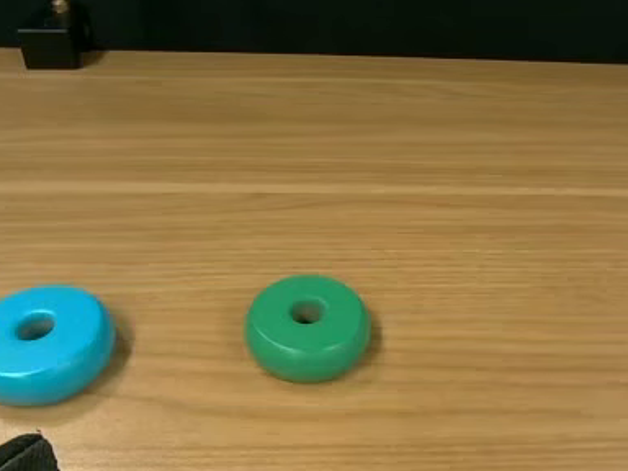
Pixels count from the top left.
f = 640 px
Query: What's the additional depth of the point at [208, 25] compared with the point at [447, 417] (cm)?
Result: 42.6
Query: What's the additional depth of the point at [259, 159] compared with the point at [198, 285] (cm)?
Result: 10.4
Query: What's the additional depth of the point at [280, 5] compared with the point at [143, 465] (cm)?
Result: 42.2
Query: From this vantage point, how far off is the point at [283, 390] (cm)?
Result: 28.6
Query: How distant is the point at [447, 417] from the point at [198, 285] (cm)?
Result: 14.7
